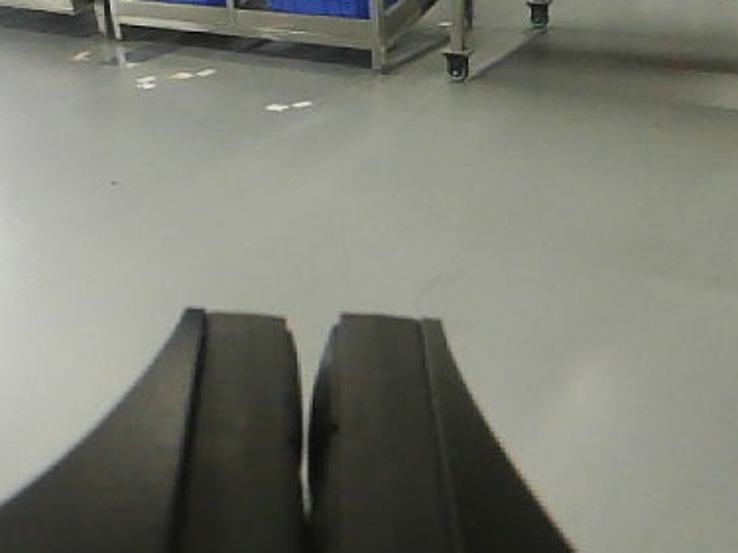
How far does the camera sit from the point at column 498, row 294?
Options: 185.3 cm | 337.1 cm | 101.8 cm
185.3 cm
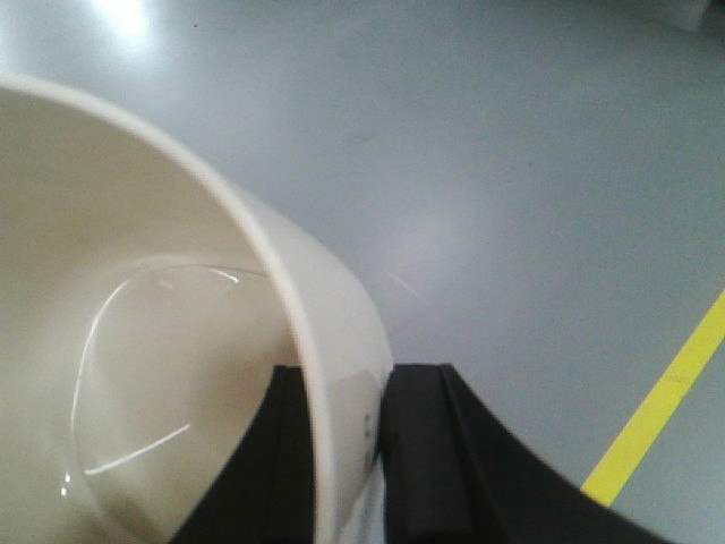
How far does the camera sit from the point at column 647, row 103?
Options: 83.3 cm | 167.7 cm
167.7 cm
